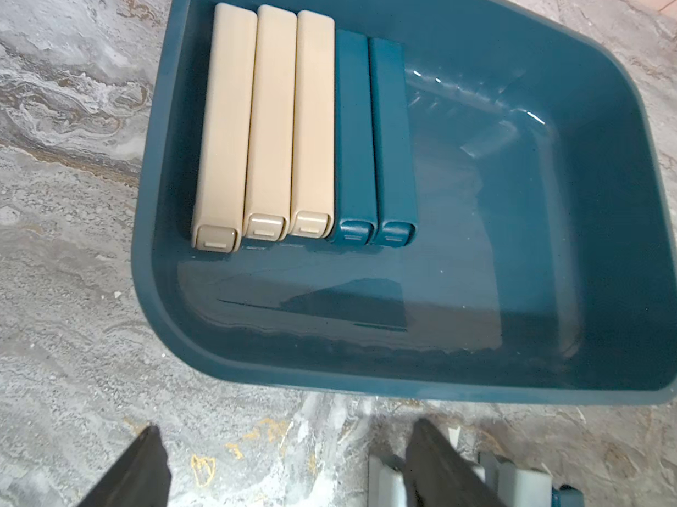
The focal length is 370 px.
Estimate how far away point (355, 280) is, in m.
0.249
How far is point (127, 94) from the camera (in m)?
0.234
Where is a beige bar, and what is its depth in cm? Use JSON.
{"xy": [229, 90], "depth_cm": 21.6}
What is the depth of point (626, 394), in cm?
21.0
